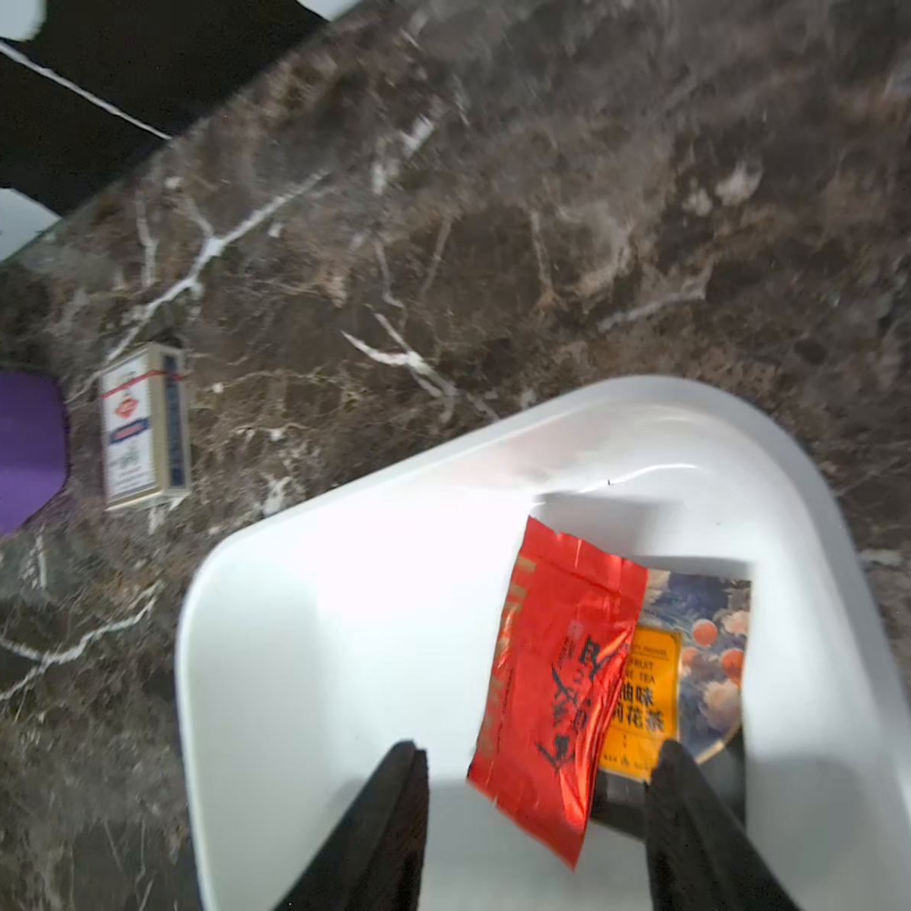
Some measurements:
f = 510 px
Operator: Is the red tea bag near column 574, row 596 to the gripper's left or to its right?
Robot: Right
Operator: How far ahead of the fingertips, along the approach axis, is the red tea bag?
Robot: Around 3.1in
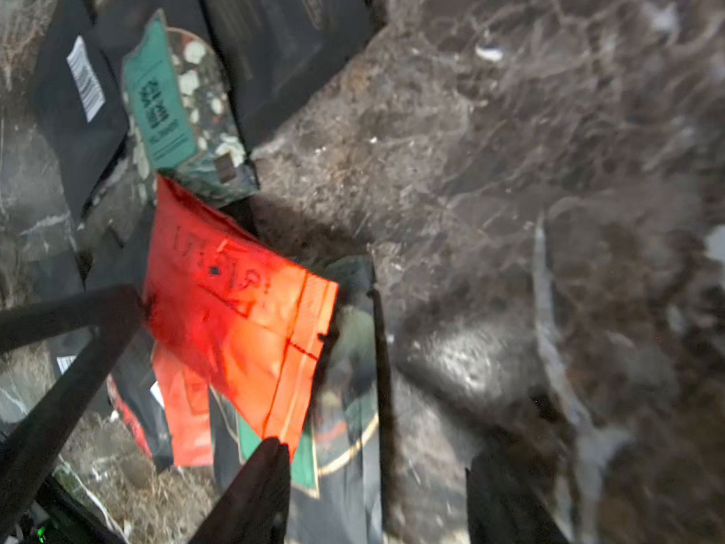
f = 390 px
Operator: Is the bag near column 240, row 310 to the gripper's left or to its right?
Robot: Left
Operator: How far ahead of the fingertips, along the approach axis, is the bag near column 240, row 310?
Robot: Around 1.3in
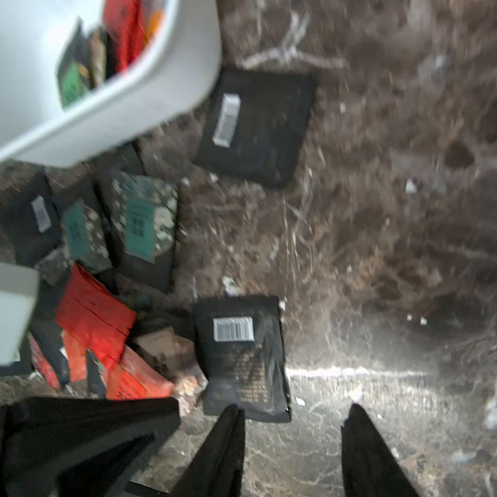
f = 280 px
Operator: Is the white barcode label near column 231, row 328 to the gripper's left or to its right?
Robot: Left
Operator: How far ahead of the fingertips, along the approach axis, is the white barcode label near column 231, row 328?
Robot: Around 4.4in
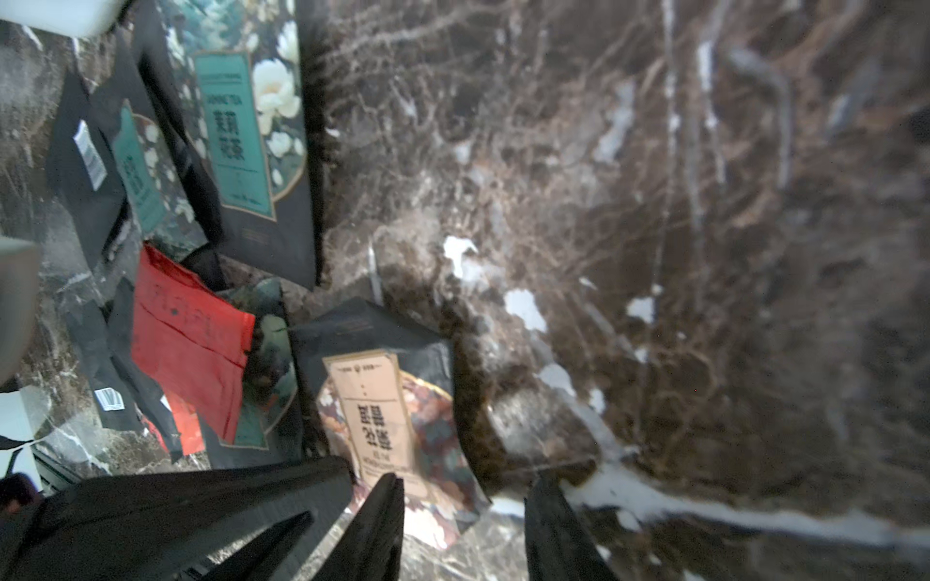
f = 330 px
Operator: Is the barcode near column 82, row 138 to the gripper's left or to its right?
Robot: Left
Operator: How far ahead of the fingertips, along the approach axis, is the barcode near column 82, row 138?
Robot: Around 5.7in
